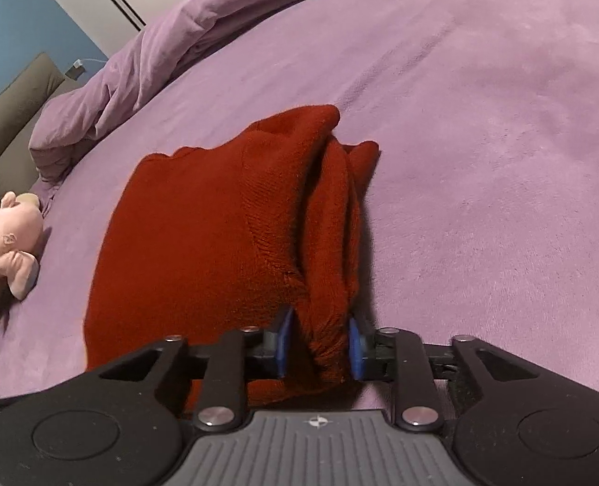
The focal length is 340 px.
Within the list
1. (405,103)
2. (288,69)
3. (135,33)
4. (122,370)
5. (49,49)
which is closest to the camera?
(122,370)

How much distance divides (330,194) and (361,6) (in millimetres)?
431

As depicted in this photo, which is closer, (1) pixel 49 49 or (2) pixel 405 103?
(2) pixel 405 103

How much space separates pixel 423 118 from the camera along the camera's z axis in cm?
23.5

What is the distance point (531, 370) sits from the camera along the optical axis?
0.07 metres

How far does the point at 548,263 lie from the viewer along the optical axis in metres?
0.13

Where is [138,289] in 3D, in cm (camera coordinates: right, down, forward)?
(-10.3, 3.0, 20.2)

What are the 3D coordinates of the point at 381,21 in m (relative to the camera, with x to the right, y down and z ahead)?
(0.103, -0.286, 0.369)

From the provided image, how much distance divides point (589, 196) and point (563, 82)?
11.1cm

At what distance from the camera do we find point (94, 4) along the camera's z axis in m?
1.66

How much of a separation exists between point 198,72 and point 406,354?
813 millimetres

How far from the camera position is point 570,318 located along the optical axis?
11.1 centimetres

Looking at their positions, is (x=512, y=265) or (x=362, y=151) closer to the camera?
(x=512, y=265)

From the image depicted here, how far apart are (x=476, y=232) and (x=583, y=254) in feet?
0.19

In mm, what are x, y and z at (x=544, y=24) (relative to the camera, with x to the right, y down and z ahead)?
(227, -205, 213)

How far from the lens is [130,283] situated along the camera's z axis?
21.1 centimetres

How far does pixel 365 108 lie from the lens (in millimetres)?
279

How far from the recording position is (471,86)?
226 millimetres

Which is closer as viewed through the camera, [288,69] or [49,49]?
[288,69]

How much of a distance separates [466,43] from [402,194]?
0.19 m

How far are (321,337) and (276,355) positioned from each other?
37 mm

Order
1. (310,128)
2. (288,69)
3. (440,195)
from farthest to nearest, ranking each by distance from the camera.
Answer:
(288,69), (310,128), (440,195)

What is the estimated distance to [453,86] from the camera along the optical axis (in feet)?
0.78
